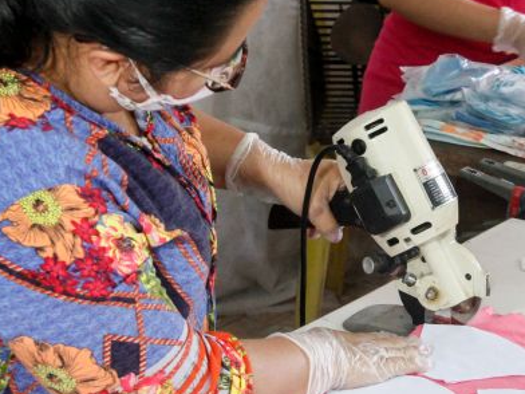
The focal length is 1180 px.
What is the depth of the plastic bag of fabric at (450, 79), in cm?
241.0
